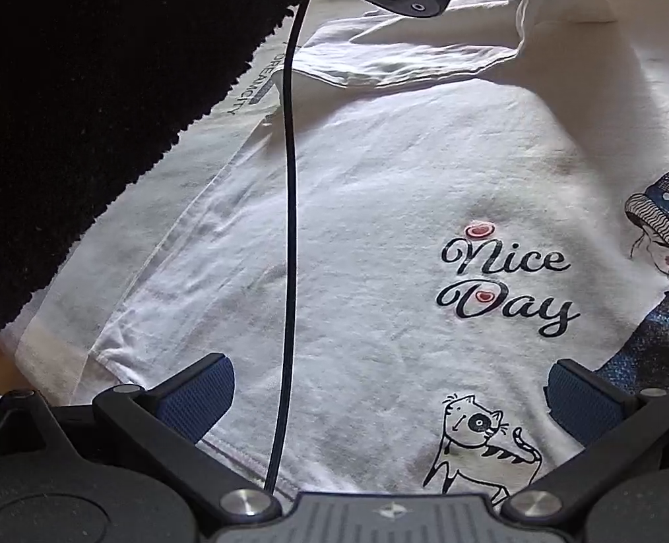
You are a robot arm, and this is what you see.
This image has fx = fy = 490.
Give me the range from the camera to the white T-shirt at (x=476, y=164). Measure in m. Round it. It's about 0.27 m away.
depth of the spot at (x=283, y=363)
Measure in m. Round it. Somewhere near 0.25 m.
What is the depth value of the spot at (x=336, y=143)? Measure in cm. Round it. The depth is 35 cm.
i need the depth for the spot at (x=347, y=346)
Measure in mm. Roughly 241 mm from the viewpoint.
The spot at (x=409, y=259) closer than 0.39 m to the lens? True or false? True
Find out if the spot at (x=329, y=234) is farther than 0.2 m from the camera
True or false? True
